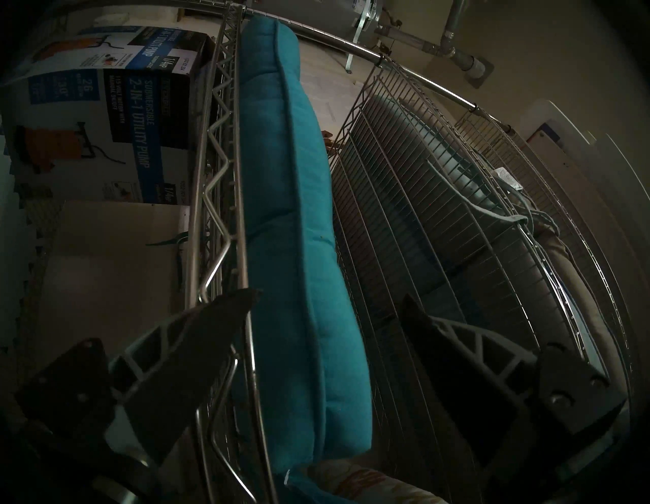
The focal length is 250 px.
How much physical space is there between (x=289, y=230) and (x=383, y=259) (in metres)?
0.446

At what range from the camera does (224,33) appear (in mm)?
276

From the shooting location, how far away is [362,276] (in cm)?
63.0

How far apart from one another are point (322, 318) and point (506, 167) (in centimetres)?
78.4

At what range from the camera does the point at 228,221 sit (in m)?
0.139

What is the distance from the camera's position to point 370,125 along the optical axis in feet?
2.023

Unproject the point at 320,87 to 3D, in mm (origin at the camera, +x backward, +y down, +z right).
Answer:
(-1580, -1069, -10)

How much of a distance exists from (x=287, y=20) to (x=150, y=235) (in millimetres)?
582

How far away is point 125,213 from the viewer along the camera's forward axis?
1.908ft

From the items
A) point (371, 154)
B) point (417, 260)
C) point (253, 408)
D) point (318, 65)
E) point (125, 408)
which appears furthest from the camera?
point (318, 65)

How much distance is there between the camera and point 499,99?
76.95 inches

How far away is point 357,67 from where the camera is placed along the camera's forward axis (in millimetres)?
1994

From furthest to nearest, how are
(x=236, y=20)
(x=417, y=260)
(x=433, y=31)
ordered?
(x=433, y=31) → (x=417, y=260) → (x=236, y=20)

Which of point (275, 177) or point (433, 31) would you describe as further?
point (433, 31)

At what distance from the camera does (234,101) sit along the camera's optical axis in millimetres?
194

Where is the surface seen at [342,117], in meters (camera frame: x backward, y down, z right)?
(-1.454, -0.777, 0.128)

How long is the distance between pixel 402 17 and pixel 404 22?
0.054 metres

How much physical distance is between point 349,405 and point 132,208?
2.373 ft

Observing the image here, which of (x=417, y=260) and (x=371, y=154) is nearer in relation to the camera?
(x=417, y=260)

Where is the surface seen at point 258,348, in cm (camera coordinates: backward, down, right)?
(-12.1, 5.2, -3.2)

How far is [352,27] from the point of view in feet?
5.735

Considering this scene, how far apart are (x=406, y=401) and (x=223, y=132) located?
1.872ft

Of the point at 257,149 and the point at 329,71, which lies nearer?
the point at 257,149
